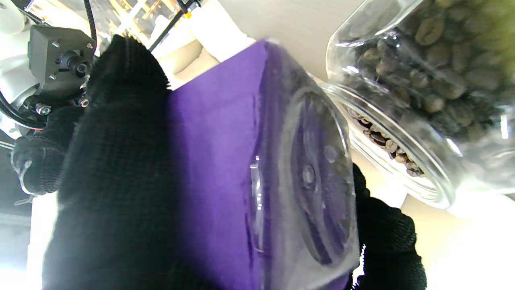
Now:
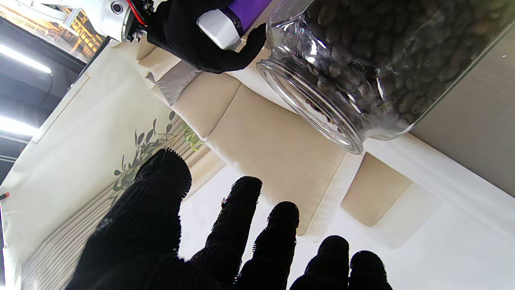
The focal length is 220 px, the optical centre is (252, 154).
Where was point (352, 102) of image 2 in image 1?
[450, 144]
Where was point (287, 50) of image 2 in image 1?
[359, 73]
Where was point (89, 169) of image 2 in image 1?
hidden
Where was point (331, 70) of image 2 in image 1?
[428, 102]
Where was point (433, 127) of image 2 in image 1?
hidden
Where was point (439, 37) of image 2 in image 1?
moved
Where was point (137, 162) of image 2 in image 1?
hidden
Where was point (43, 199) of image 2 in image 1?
hidden
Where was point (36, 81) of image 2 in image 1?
hidden
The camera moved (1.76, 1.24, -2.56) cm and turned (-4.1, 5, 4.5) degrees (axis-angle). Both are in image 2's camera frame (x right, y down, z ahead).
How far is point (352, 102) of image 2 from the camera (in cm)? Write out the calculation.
Match in image 1: (450, 144)
Lens distortion: small
Without the rotation = (450, 144) rotated by (4.1, -5, -4.5) degrees = (417, 116)
Shift in x = 417 - 352 = 65 px
Pixels from centre = 417 - 252 = 165 px
Depth = (focal length * move right - pixels from centre * move ahead) / shift = (220 * 1.76 - 165 * (-2.56)) / 65 = (387.2 - (-422.4)) / 65 = 809.6 / 65 = 12.5 cm
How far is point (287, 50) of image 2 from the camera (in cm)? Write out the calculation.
Match in image 1: (359, 73)
Lens distortion: small
Without the rotation = (359, 73) rotated by (4.1, -5, -4.5) degrees = (332, 51)
Shift in x = 332 - 287 = 45 px
Pixels from centre = 332 - 252 = 80 px
Depth = (focal length * move right - pixels from centre * move ahead) / shift = (220 * 1.76 - 80 * (-2.56)) / 45 = (387.2 - (-204.8)) / 45 = 592 / 45 = 13.2 cm
